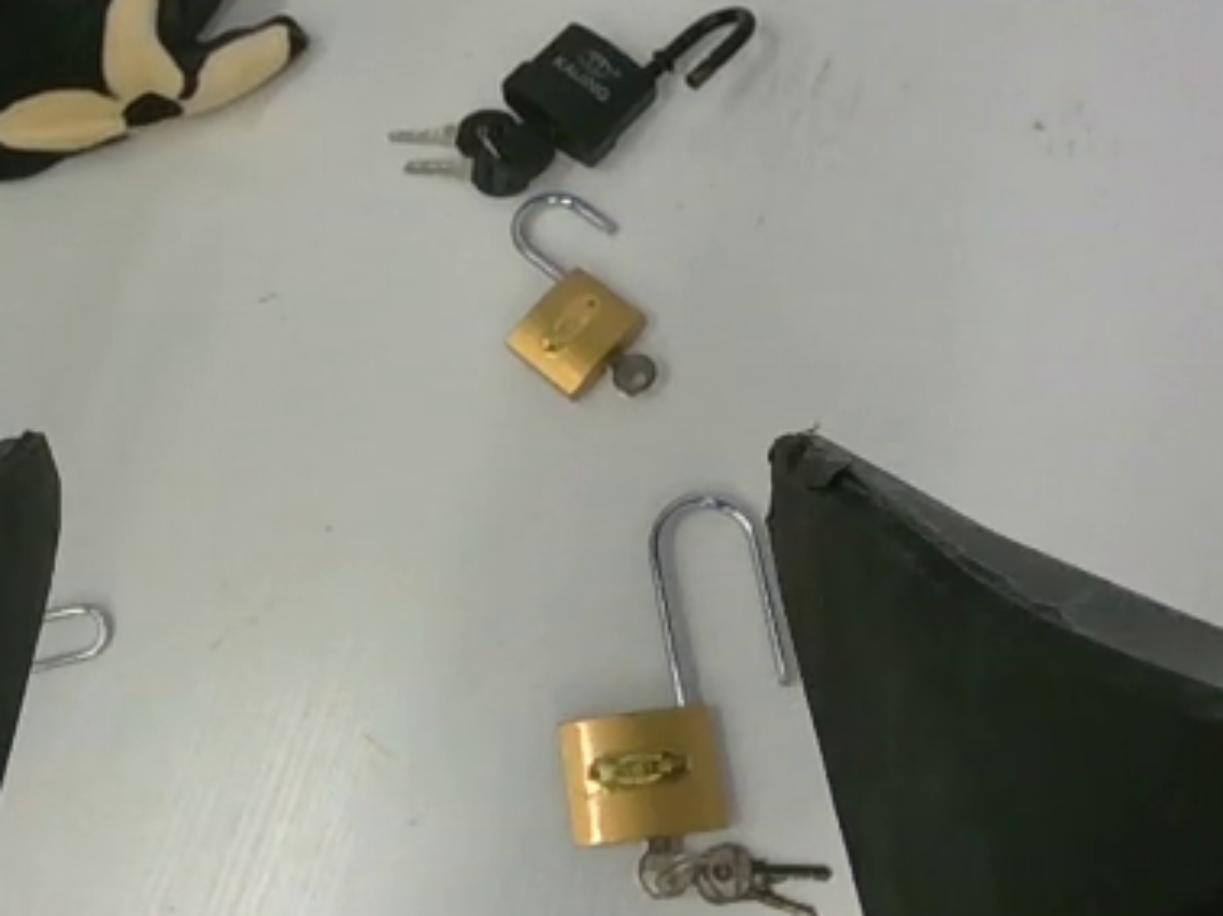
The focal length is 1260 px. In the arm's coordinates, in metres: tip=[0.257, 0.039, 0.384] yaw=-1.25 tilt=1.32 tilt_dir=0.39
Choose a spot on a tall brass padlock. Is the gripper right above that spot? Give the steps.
Tall brass padlock: pixel (646, 772)
Spot straight below the gripper: (661, 748)
Gap right in the picture ≈ -0.006 m
Gap up in the picture ≈ -0.009 m
Picture right, in the arm's axes = (cos(yaw), sin(yaw)) = (cos(-1.25), sin(-1.25)) = (0.315, -0.949)
Picture up, in the arm's axes = (-sin(yaw), cos(yaw)) = (0.949, 0.315)
Move = gap right × picture right + gap up × picture up = -0.006 × (0.315, -0.949) + (-0.009) × (0.949, 0.315) = (-0.010, 0.003) m
New position = tip + move = (0.257, 0.039) + (-0.010, 0.003) = (0.247, 0.042) m
Length of the move = √((-0.010)² + 0.003²) = 0.010 m
Lined up (within 0.02 m)? 0.010 < 0.02, so yes
